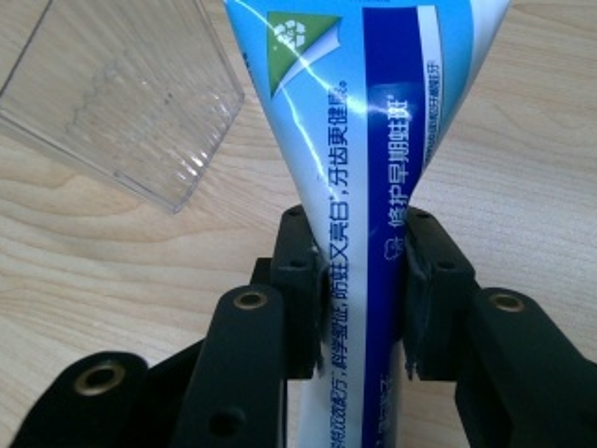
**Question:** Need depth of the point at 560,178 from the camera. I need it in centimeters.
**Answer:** The depth is 17.5 cm.

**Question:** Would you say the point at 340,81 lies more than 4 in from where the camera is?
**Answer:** No

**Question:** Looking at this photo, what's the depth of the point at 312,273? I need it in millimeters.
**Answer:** The point at 312,273 sits about 76 mm away.

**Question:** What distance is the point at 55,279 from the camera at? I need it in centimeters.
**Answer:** 22.1 cm or so.

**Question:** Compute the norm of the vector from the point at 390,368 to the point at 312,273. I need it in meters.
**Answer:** Close to 0.031 m.

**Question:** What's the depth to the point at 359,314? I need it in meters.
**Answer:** About 0.083 m from the camera.

